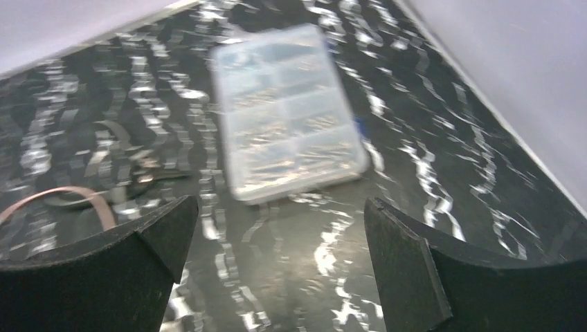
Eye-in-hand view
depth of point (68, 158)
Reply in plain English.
Measured from the camera, point (68, 158) is 38.3 cm away.
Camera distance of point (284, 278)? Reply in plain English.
The z-distance from the camera to point (284, 278) is 29.5 cm.
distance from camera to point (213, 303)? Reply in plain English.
The distance between the lens and point (213, 303) is 29.3 cm.
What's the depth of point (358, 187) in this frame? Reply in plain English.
The camera depth at point (358, 187) is 32.5 cm.
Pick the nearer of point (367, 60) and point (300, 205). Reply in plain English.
Comparing point (367, 60) and point (300, 205), the smaller distance from the camera belongs to point (300, 205).
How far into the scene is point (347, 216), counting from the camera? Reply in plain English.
Looking through the camera, point (347, 216) is about 31.3 cm away.
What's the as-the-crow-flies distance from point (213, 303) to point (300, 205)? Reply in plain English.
The vector from point (213, 303) to point (300, 205) has a length of 13.0 cm.
